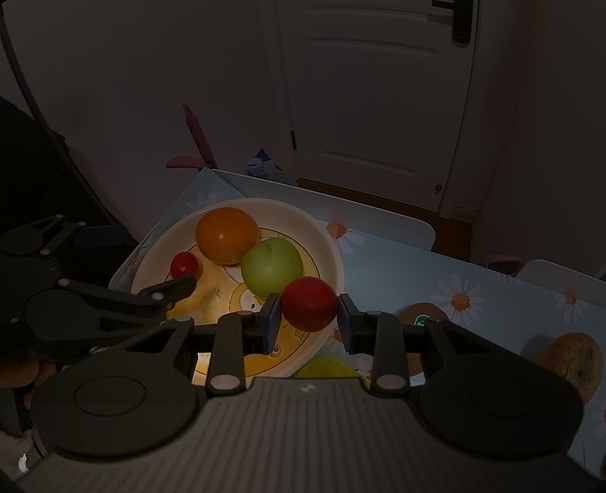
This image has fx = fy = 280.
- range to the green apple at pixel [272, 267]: 218 millimetres
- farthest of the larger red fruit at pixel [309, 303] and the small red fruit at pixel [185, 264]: the small red fruit
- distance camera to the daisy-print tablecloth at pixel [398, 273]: 258 millimetres
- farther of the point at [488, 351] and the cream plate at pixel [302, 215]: the cream plate at pixel [302, 215]
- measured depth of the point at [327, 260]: 247 millimetres
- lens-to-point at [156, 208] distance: 789 millimetres
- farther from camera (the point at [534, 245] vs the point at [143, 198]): the point at [143, 198]
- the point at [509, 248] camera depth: 673 millimetres
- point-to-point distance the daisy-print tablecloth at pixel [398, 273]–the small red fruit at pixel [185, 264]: 204 millimetres
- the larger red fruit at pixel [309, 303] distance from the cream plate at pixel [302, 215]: 150 millimetres
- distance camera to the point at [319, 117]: 1193 millimetres
